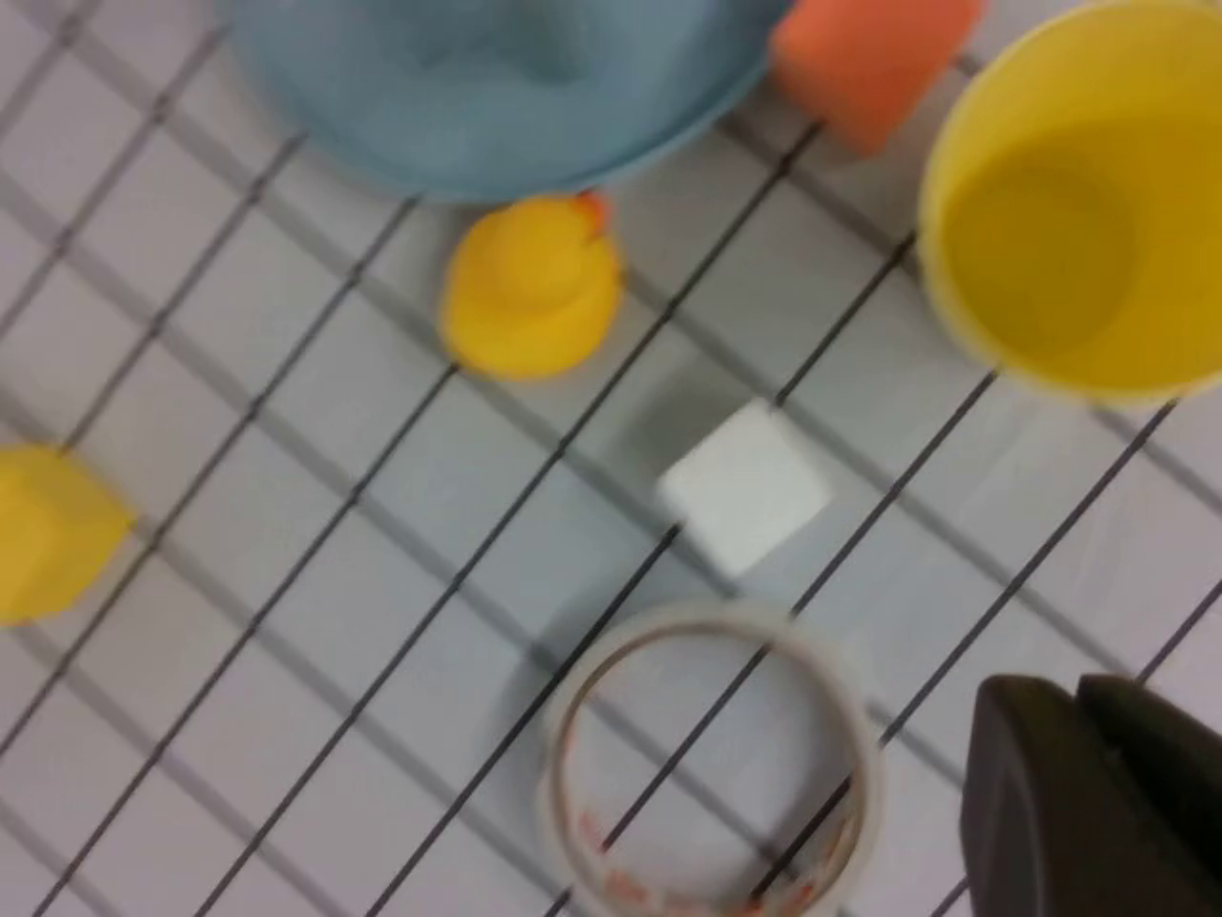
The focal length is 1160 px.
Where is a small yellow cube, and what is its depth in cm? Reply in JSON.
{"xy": [50, 535], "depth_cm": 32.3}
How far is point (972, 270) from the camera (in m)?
0.316
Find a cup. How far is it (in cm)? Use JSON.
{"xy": [1077, 201], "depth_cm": 31.1}
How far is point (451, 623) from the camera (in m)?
0.340
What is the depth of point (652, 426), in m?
0.332
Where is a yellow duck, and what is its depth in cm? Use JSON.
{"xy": [531, 287], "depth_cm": 30.6}
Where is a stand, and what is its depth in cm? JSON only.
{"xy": [478, 94], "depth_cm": 34.0}
